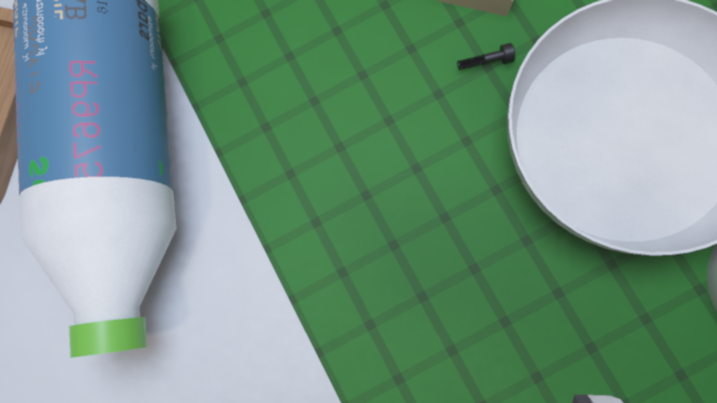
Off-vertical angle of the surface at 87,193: 68°
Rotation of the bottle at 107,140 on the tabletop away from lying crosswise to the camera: 82°
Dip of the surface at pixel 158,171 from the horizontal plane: 78°
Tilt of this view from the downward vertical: 12°
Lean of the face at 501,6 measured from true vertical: 0°
